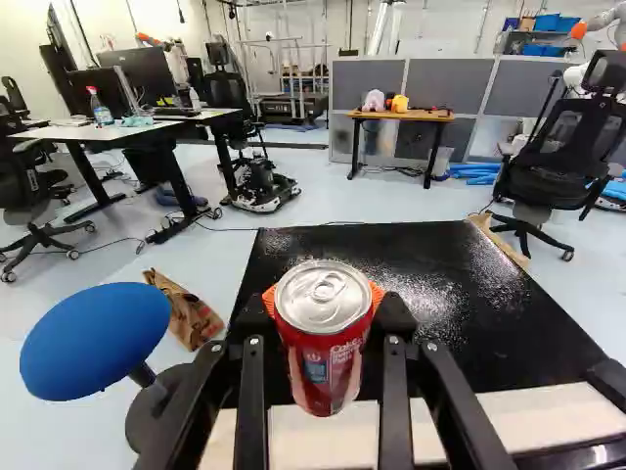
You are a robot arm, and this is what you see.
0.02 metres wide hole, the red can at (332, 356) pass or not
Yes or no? no
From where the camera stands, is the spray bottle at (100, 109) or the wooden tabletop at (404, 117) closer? the spray bottle
